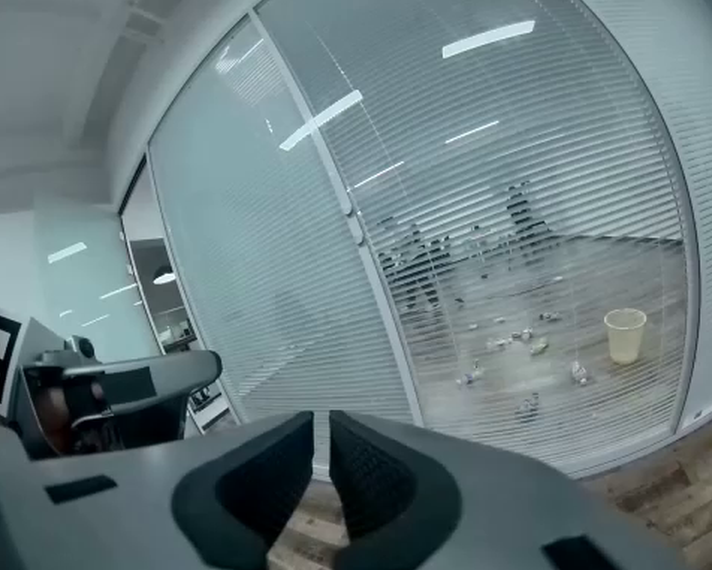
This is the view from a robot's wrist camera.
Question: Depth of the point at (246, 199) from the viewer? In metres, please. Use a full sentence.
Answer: The camera is separated from the point at (246, 199) by 0.880 metres.

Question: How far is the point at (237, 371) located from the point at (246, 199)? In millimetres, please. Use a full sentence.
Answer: The Euclidean distance from the point at (237, 371) to the point at (246, 199) measures 917 millimetres.

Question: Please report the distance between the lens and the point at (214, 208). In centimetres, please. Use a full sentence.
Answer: In this image, the depth of the point at (214, 208) is roughly 94.7 centimetres.

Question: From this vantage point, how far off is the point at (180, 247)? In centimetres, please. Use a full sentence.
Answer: Along the camera's viewing axis, the point at (180, 247) is 109.3 centimetres out.

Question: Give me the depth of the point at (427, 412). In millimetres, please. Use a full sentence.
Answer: Seen from the camera, the point at (427, 412) lies at a depth of 767 millimetres.

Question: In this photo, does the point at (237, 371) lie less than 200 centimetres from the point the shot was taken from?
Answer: Yes.

